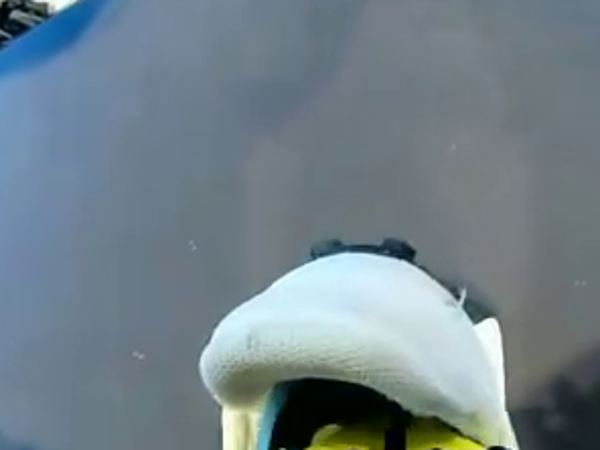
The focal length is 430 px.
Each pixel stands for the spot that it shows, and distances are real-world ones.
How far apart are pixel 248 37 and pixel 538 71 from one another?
166mm

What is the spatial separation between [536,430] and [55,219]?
0.285 metres

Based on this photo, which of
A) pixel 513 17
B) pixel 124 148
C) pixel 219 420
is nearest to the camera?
pixel 219 420

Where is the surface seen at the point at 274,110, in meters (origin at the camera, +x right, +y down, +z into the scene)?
(-0.015, -0.059, 0.218)

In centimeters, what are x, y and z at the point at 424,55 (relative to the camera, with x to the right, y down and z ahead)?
(6.2, -9.0, 20.6)

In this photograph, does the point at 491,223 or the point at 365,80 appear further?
the point at 365,80

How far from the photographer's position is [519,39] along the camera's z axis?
0.195 metres

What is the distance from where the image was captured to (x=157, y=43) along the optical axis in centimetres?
26.2

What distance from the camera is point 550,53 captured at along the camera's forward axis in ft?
0.618

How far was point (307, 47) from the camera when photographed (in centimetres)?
22.6

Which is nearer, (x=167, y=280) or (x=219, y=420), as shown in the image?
(x=219, y=420)

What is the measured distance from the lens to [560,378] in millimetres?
145

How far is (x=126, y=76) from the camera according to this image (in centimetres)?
26.0

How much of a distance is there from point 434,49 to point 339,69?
2.04 inches

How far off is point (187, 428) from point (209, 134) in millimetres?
148

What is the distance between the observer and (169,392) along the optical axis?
0.622 ft

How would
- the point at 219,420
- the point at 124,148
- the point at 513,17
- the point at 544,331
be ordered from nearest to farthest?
the point at 544,331, the point at 219,420, the point at 513,17, the point at 124,148

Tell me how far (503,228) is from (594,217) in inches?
1.78

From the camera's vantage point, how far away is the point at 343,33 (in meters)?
0.223

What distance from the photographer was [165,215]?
8.55 inches

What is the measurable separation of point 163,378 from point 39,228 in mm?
137

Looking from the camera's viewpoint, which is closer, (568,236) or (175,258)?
(568,236)

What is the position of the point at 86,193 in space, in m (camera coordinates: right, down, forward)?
(-0.132, -0.020, 0.239)
